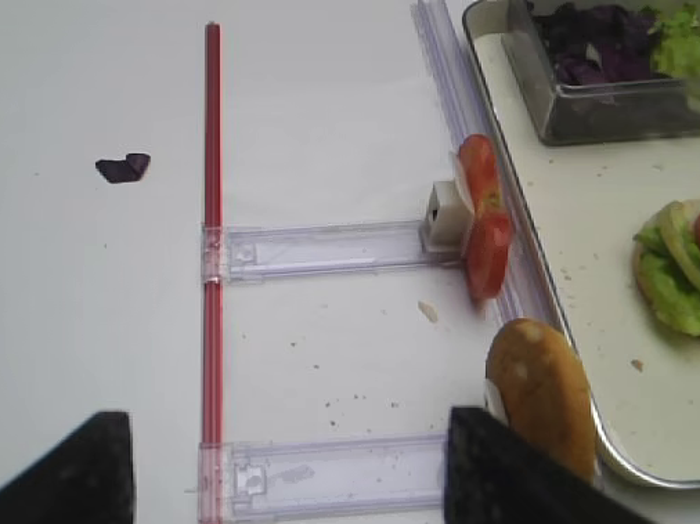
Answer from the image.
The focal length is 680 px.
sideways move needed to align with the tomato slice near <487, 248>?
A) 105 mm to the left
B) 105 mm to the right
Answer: B
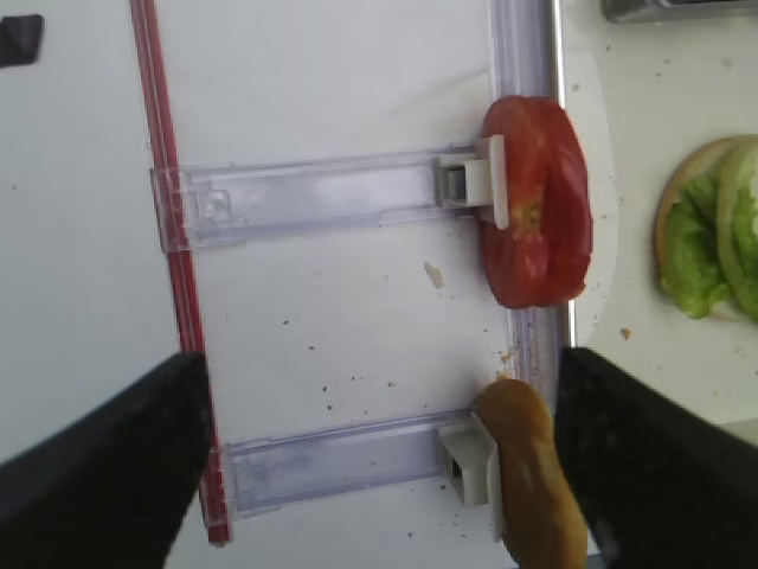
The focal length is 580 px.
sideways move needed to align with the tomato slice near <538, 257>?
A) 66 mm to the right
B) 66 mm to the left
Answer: A
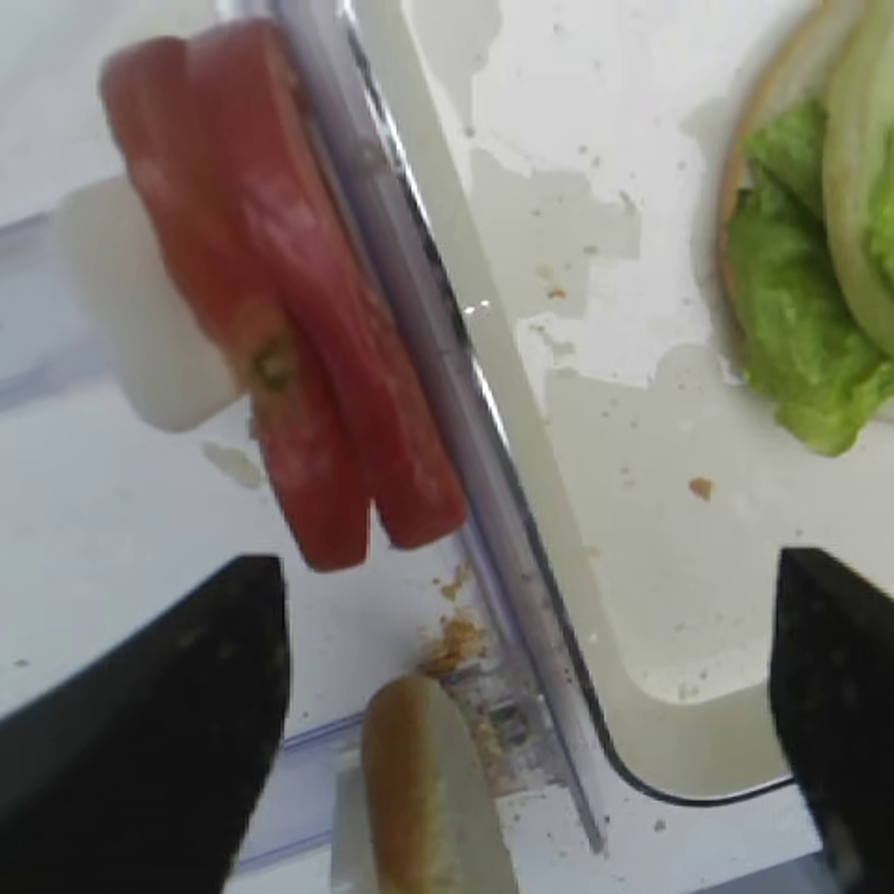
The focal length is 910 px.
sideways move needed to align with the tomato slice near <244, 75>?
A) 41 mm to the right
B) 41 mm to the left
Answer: B
